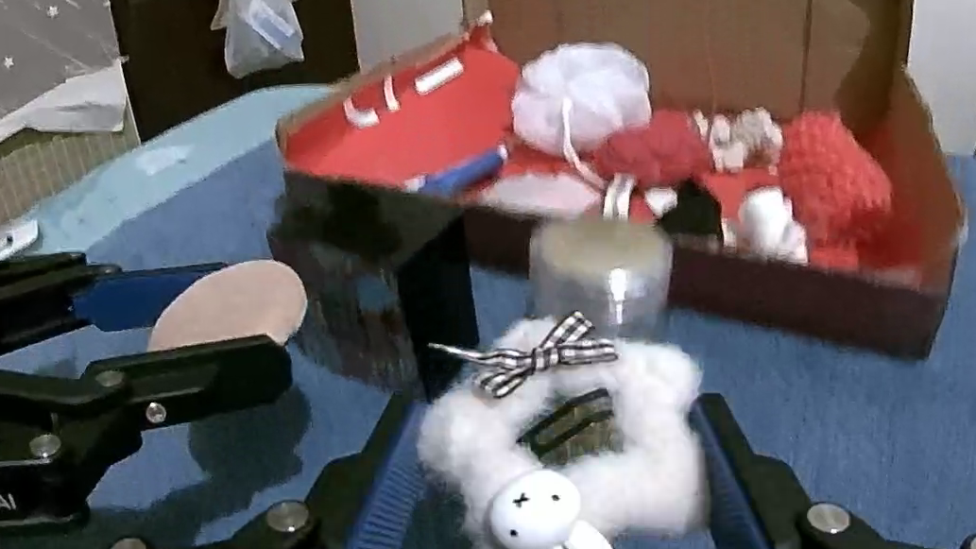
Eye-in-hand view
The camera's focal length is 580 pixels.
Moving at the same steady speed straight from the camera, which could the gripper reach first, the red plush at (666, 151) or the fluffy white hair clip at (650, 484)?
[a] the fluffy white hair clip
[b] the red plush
a

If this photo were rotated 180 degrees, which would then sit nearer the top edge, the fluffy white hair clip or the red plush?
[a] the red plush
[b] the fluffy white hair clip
b

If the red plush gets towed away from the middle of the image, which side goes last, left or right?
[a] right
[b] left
b

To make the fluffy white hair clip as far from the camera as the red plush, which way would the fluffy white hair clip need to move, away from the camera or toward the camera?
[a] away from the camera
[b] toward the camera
a

